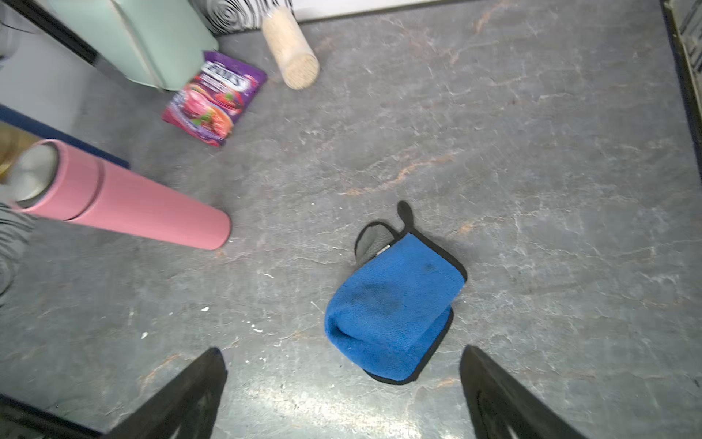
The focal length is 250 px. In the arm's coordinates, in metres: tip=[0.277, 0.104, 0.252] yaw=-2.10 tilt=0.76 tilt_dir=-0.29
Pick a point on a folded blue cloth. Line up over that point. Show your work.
Folded blue cloth: at (391, 307)
Spot straight below the gripper: (383, 314)
Offset right in the picture ≈ 0.009 m
Offset up in the picture ≈ 0.008 m
Picture right, in the arm's axes = (cos(yaw), sin(yaw)) = (cos(-2.10), sin(-2.10)) = (-0.505, -0.863)
Picture up, in the arm's axes = (-sin(yaw), cos(yaw)) = (0.863, -0.505)
Move = offset right * picture right + offset up * picture up = 0.009 * (-0.505, -0.863) + 0.008 * (0.863, -0.505) = (0.002, -0.012) m
New position = tip + move = (0.277, 0.104) + (0.002, -0.012) = (0.279, 0.092) m
Distance to move = sqrt(0.002^2 + (-0.012)^2) = 0.012 m
Lined up to begin with (within 0.02 m)? 0.012 < 0.02, so yes
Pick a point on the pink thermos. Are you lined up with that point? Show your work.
Pink thermos: at (132, 209)
Spot straight below the gripper: (383, 314)
Offset right in the picture ≈ -0.259 m
Offset up in the picture ≈ 0.104 m
Picture right, in the arm's axes = (cos(yaw), sin(yaw)) = (cos(-2.10), sin(-2.10)) = (-0.505, -0.863)
Picture up, in the arm's axes = (-sin(yaw), cos(yaw)) = (0.863, -0.505)
Move = offset right * picture right + offset up * picture up = -0.259 * (-0.505, -0.863) + 0.104 * (0.863, -0.505) = (0.221, 0.171) m
New position = tip + move = (0.277, 0.104) + (0.221, 0.171) = (0.498, 0.275) m
Distance to move = sqrt(0.221^2 + 0.171^2) = 0.279 m
Lined up (within 0.02 m)? 0.279 >= 0.02, so no
